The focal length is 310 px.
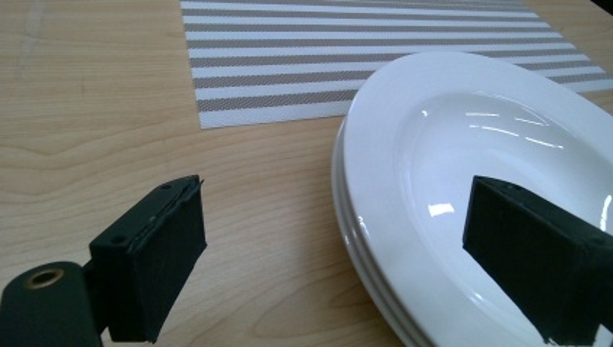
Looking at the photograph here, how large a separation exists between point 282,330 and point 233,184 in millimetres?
81

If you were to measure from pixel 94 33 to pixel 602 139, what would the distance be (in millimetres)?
349

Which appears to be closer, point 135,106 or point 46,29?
point 135,106

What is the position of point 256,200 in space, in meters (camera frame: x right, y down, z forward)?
(-0.028, 0.015, 0.178)

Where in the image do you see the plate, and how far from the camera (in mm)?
(464, 145), 199 mm

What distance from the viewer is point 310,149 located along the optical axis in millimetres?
206

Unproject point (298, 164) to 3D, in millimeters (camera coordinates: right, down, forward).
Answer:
(-5, -6, 197)

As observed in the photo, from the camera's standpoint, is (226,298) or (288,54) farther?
(288,54)

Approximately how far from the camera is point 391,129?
0.528ft

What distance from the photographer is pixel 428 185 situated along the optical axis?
0.178m

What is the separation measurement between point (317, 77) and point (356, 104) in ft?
0.331

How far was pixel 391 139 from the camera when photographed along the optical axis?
0.157m

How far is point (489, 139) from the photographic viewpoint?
0.205 metres

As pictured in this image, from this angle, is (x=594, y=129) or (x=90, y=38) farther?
(x=90, y=38)

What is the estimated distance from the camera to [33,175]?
0.525 feet

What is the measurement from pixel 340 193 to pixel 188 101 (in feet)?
0.424

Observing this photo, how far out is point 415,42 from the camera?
1.023 ft

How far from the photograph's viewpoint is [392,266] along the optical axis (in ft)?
0.382
